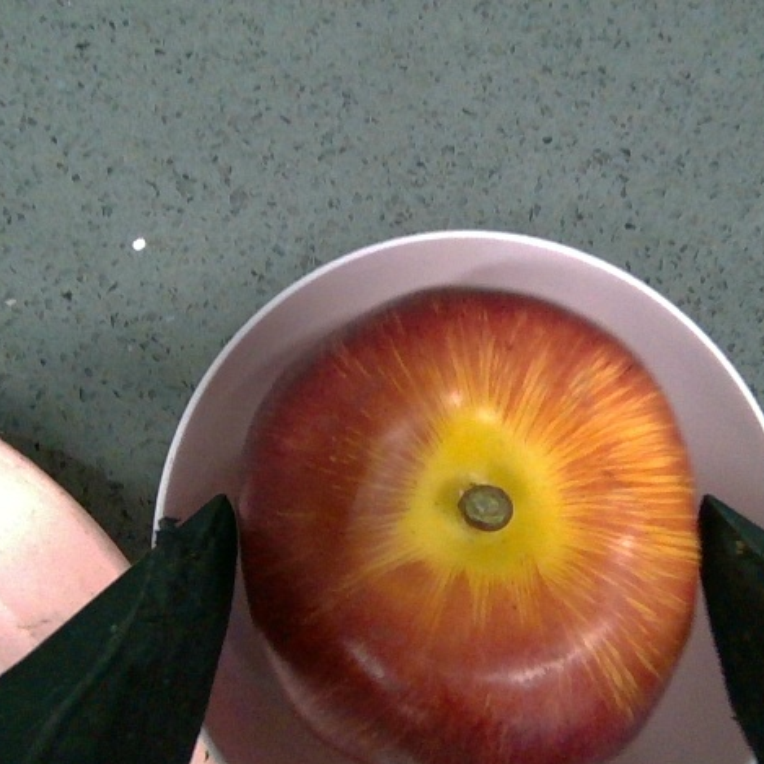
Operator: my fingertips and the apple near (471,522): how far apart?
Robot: 1.7 cm
